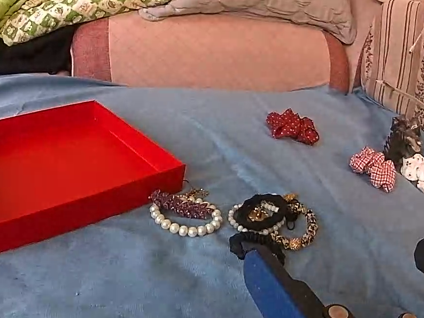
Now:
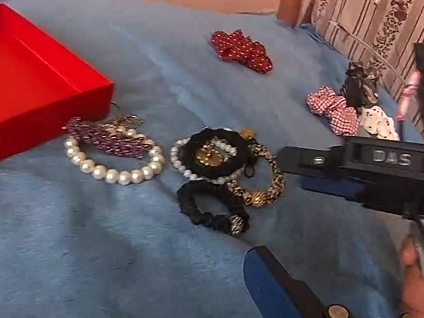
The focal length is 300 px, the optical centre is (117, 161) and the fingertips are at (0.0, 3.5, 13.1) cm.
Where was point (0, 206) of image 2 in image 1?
[101, 248]
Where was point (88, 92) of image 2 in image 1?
[166, 172]
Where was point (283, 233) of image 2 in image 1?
[314, 269]
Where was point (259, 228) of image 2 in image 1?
[294, 265]
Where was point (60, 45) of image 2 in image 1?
[141, 135]
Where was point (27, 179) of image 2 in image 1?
[121, 232]
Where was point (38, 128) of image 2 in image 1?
[129, 198]
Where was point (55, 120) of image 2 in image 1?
[142, 192]
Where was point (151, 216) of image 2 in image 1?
[210, 256]
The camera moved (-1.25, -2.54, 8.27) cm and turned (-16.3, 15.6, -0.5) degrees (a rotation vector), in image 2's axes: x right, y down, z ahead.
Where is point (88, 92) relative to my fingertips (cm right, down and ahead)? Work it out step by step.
Match in image 1: (166, 172)
Lens distortion: small
With the camera's turn undone = (166, 172) rotated by (16.3, -15.6, 0.5) degrees = (84, 85)
Shift in y = 85 − 92 = -7 px, too small to triangulate
Estimated depth ≈ 22.8 cm
Right of the camera = (x − centre x) × depth / focal length = (88 − 117) × 22.8 / 300 = -2.2 cm
Down from the camera = (y − centre y) × depth / focal length = (92 − 161) × 22.8 / 300 = -5.2 cm
From the fingertips = (right, down, depth) − fingertips = (-2.2, -5.2, 22.8) − (0.0, 3.5, 13.1) = (-2.2, -8.7, 9.7) cm
Between the fingers? no
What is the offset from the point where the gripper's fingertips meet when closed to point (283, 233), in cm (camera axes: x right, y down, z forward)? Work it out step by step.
Match in image 1: (314, 269)
Lens distortion: too large to triangulate
Estimated depth ≈ 19.9 cm
Right of the camera ≈ 12.7 cm
Down from the camera ≈ 5.6 cm
From the fingertips = (right, down, depth) − fingertips = (12.7, 5.6, 19.9) − (0.0, 3.5, 13.1) = (12.7, 2.1, 6.8) cm
Between the fingers? no
